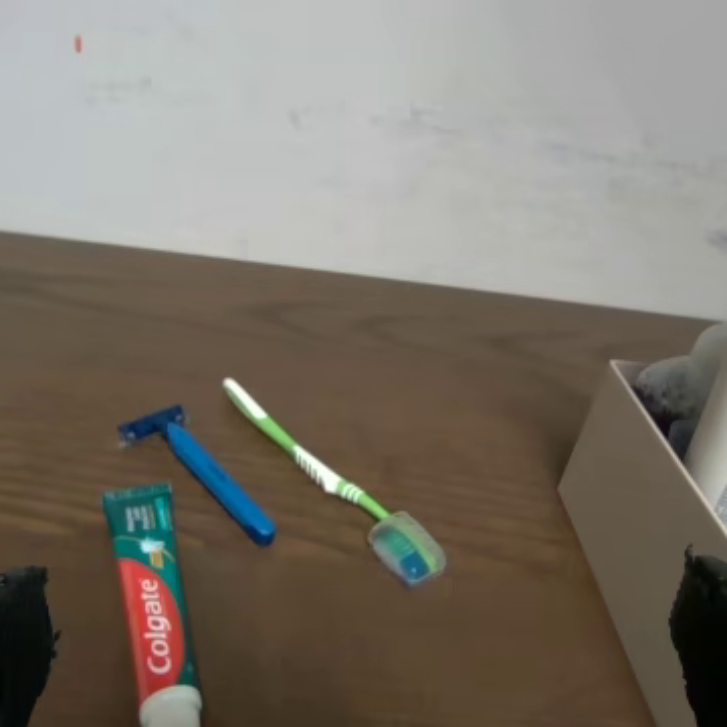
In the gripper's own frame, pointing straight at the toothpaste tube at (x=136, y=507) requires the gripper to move down.
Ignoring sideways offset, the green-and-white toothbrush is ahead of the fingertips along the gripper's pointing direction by 17.7 cm.
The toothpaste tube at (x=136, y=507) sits 24.9 cm from the gripper's fingertips.
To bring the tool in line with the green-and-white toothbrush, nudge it right.
